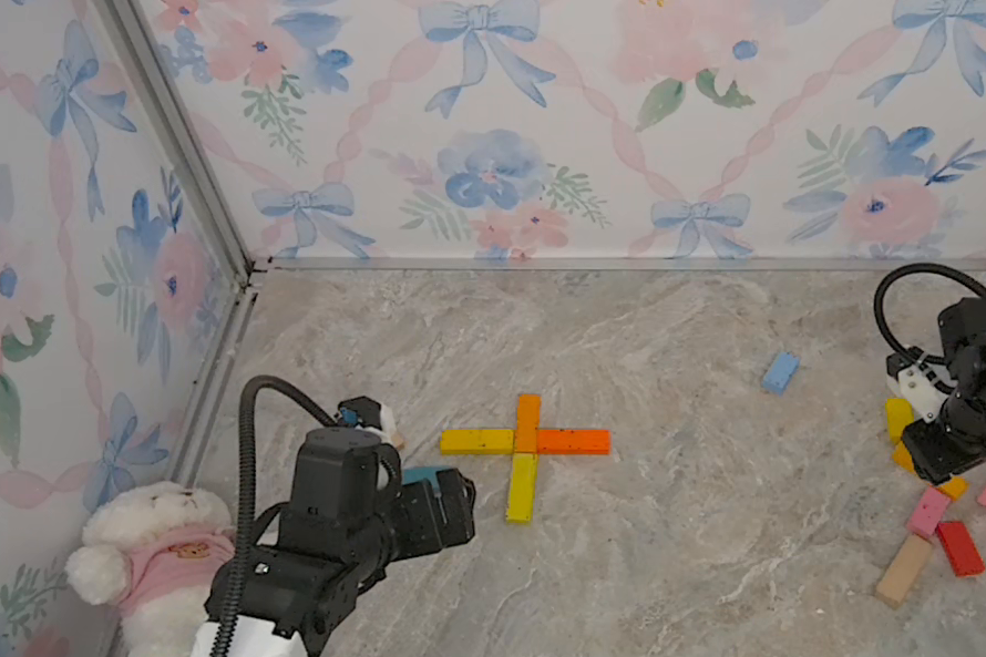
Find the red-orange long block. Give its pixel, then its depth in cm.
(550, 440), 102.2 cm
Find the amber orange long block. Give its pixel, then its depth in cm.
(531, 420), 104.8 cm
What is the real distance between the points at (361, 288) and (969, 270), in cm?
89.9
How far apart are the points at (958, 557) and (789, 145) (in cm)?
55.8
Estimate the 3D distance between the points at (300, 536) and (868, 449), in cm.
70.7
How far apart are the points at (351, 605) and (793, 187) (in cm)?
84.1
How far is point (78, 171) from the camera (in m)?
0.88
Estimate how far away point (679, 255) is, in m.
1.26
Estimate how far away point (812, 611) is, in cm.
90.1
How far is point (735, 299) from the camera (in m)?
1.19
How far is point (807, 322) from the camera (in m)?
1.17
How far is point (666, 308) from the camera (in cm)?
117.6
